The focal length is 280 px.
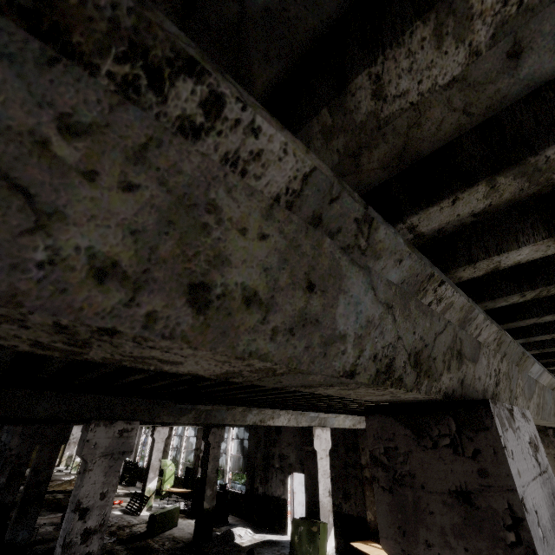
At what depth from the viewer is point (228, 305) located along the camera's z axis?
503mm

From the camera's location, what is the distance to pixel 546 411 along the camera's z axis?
106 inches

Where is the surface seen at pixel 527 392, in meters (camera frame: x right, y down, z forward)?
(1.93, 0.89, 2.14)

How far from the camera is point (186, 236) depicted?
454mm

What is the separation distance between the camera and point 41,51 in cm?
34

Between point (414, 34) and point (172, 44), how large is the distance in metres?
0.47

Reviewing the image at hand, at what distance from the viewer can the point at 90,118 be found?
1.22 feet

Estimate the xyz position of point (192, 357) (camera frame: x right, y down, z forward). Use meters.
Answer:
(-0.16, 0.16, 0.54)

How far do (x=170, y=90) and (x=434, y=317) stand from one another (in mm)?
1090

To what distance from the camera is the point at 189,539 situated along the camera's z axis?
1095 centimetres

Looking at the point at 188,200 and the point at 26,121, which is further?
the point at 188,200

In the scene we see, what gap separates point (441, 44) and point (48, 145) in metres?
0.72

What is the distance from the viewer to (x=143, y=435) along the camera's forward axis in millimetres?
25234

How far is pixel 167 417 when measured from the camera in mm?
5883

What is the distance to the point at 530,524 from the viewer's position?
0.91m

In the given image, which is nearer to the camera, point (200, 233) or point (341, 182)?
point (200, 233)

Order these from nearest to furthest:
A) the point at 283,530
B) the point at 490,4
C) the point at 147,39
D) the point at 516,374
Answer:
the point at 147,39 < the point at 490,4 < the point at 516,374 < the point at 283,530

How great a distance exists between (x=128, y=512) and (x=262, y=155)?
20.2m

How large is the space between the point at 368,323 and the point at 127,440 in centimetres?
610

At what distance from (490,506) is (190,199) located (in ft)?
4.54

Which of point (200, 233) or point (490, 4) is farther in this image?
point (490, 4)

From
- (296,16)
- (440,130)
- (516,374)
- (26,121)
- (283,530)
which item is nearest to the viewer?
(26,121)

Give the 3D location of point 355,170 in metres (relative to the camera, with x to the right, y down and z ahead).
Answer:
(0.29, -0.40, 1.03)
